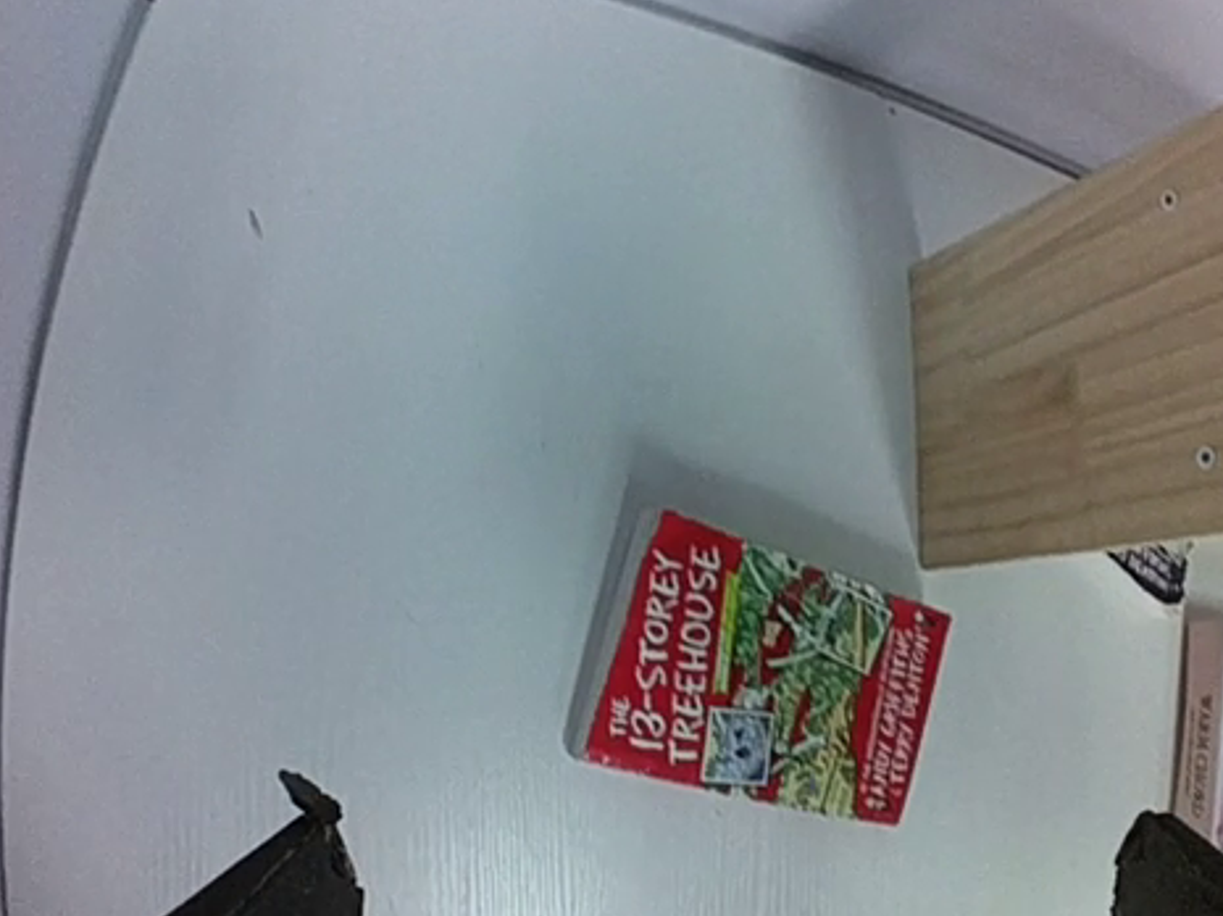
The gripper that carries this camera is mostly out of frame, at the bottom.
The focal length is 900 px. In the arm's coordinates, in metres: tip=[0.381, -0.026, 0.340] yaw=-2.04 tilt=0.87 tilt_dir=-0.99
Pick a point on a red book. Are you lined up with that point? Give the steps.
Red book: pixel (758, 675)
Where the gripper would land if lowered vertically: (374, 708)
Error right in the picture ≈ 0.191 m
Error up in the picture ≈ 0.022 m
Picture right, in the arm's axes = (cos(yaw), sin(yaw)) = (cos(-2.04), sin(-2.04)) = (-0.452, -0.892)
Picture up, in the arm's axes = (-sin(yaw), cos(yaw)) = (0.892, -0.452)
Move = error right · picture right + error up · picture up = 0.191 · (-0.452, -0.892) + 0.022 · (0.892, -0.452) = (-0.067, -0.180) m
New position = tip + move = (0.381, -0.026) + (-0.067, -0.180) = (0.314, -0.206) m
Distance to move = √((-0.067)² + (-0.180)²) = 0.192 m
Lined up (within 0.02 m)? 0.192 ≥ 0.02, so no
